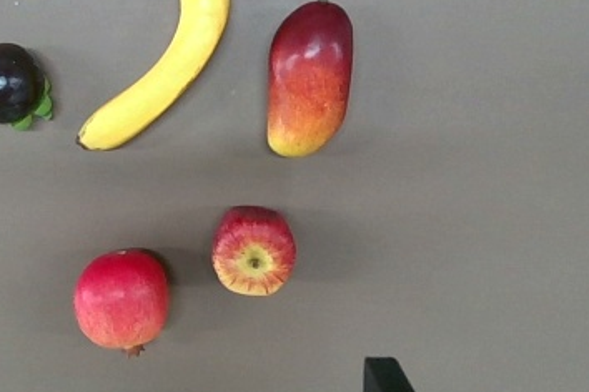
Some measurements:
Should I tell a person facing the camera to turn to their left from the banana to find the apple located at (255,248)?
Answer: yes
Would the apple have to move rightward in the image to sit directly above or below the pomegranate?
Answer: no
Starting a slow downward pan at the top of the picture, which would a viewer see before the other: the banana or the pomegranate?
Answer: the banana
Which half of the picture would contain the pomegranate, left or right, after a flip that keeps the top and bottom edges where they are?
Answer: right
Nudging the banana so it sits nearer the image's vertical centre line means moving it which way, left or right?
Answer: right
